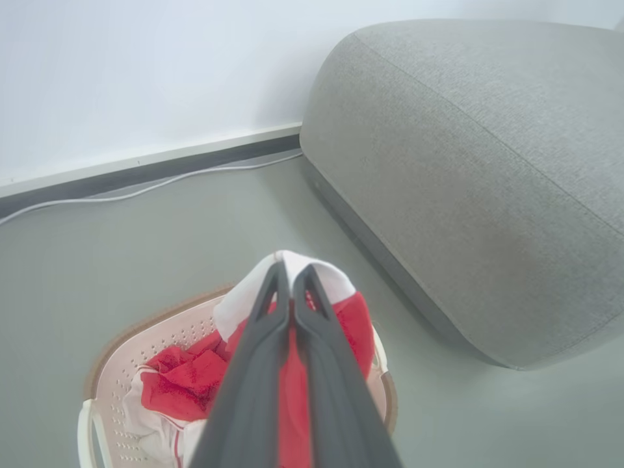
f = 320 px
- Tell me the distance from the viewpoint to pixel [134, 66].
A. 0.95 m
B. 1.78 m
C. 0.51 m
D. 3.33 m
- C
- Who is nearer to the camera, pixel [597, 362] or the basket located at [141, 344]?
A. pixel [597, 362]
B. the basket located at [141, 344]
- B
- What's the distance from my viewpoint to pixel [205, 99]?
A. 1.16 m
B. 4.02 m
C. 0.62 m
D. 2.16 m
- C
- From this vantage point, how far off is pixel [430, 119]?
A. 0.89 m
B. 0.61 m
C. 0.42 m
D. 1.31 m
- C
